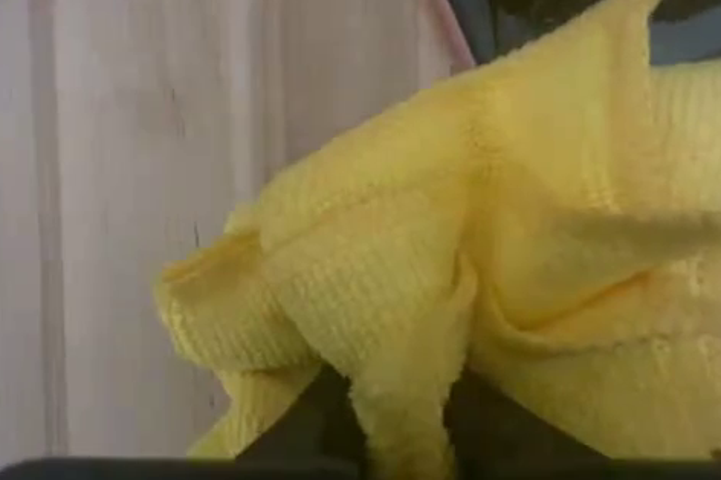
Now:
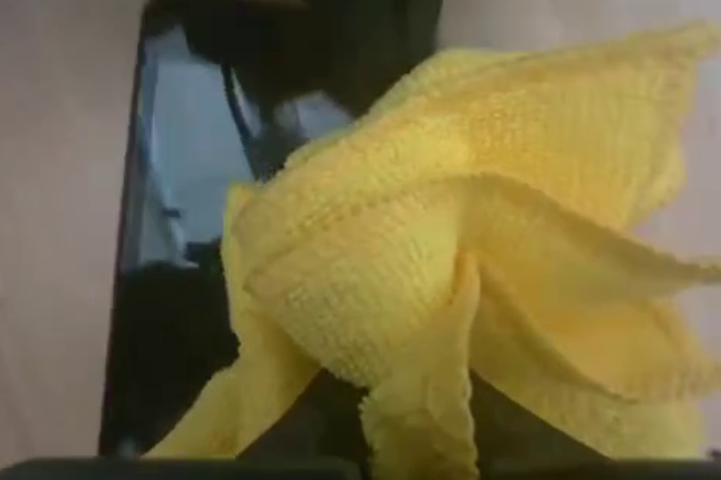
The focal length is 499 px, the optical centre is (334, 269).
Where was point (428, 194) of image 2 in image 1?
moved
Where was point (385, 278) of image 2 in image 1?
moved
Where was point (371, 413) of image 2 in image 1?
on the gripper
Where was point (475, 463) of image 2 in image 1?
on the gripper
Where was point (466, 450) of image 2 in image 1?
on the gripper
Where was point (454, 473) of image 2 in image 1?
on the gripper
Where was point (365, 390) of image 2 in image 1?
on the gripper
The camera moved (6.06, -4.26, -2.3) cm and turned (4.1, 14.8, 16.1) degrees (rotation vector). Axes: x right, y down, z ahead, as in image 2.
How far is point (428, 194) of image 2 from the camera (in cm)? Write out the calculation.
In image 1: it moved, so can't triangulate
Depth ≈ 9.1 cm
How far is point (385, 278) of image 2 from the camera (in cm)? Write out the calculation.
In image 1: it moved, so can't triangulate
Depth ≈ 8.4 cm
